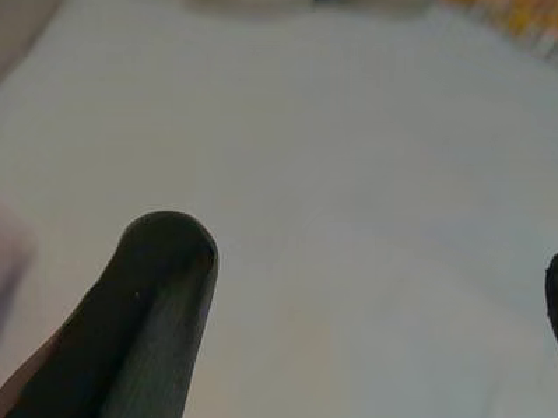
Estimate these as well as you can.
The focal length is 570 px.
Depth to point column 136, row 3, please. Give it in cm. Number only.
93.9
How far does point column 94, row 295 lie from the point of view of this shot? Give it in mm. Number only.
77
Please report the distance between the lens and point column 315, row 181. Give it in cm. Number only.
50.2
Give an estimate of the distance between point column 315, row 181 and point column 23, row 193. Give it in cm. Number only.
23.4
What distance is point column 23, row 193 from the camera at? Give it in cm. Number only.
46.4
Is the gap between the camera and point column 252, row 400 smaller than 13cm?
No
